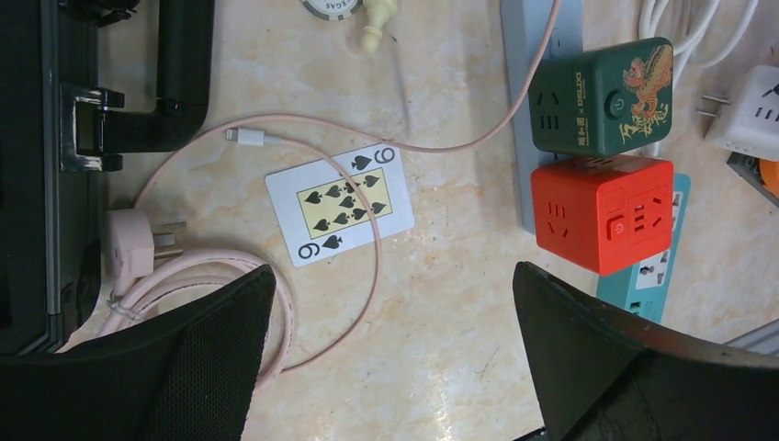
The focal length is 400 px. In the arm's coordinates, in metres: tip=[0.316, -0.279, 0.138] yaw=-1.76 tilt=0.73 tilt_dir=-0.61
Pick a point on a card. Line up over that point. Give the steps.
Card: at (317, 206)
Where the gripper would land: (332, 213)
Offset right in the image ≈ -0.010 m
Offset up in the image ≈ 0.005 m
Image right, in the arm's axes = (cos(yaw), sin(yaw)) = (cos(-1.76), sin(-1.76)) = (-0.188, -0.982)
Image up, in the arm's axes = (-sin(yaw), cos(yaw)) = (0.982, -0.188)
Move = offset right · image right + offset up · image up = -0.010 · (-0.188, -0.982) + 0.005 · (0.982, -0.188) = (0.007, 0.009) m
Goal = tip + move = (0.316, -0.279) + (0.007, 0.009) = (0.323, -0.270) m
Length of the move = √(0.007² + 0.009²) = 0.011 m
Already lined up (within 0.02 m)? 0.011 < 0.02, so yes
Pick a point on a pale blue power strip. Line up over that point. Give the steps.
Pale blue power strip: at (634, 288)
Where the gripper would land: (332, 213)
Offset right in the image ≈ 0.247 m
Offset up in the image ≈ -0.075 m
Image right, in the arm's axes = (cos(yaw), sin(yaw)) = (cos(-1.76), sin(-1.76)) = (-0.188, -0.982)
Image up, in the arm's axes = (-sin(yaw), cos(yaw)) = (0.982, -0.188)
Move = offset right · image right + offset up · image up = 0.247 · (-0.188, -0.982) + (-0.075) · (0.982, -0.188) = (-0.120, -0.228) m
Goal = tip + move = (0.316, -0.279) + (-0.120, -0.228) = (0.196, -0.507) m
Length of the move = √((-0.120)² + (-0.228)²) = 0.258 m
Already lined up (within 0.02 m)? 0.258 ≥ 0.02, so no
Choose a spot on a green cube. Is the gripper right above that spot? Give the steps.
Green cube: at (602, 94)
Where the gripper would land: (332, 213)
Offset right in the image ≈ 0.123 m
Offset up in the image ≈ 0.072 m
Image right, in the arm's axes = (cos(yaw), sin(yaw)) = (cos(-1.76), sin(-1.76)) = (-0.188, -0.982)
Image up, in the arm's axes = (-sin(yaw), cos(yaw)) = (0.982, -0.188)
Move = offset right · image right + offset up · image up = 0.123 · (-0.188, -0.982) + 0.072 · (0.982, -0.188) = (0.048, -0.134) m
Goal = tip + move = (0.316, -0.279) + (0.048, -0.134) = (0.364, -0.413) m
Length of the move = √(0.048² + (-0.134)²) = 0.142 m
Lined up (within 0.02 m)? 0.142 ≥ 0.02, so no
